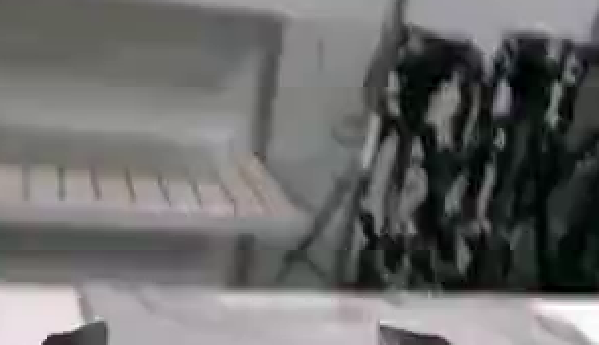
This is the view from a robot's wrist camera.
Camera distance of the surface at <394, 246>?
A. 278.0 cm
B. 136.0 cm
B
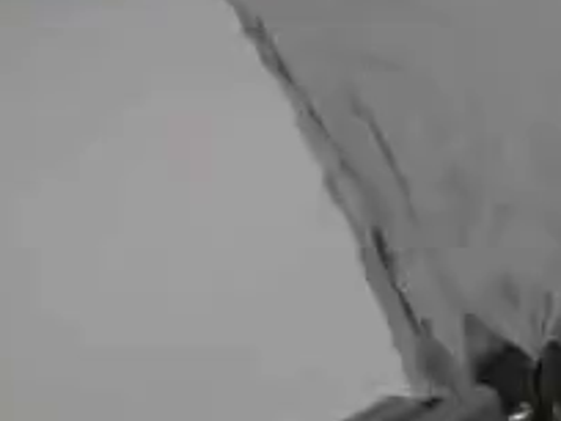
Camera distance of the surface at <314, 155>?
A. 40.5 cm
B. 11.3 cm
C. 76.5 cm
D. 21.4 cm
A
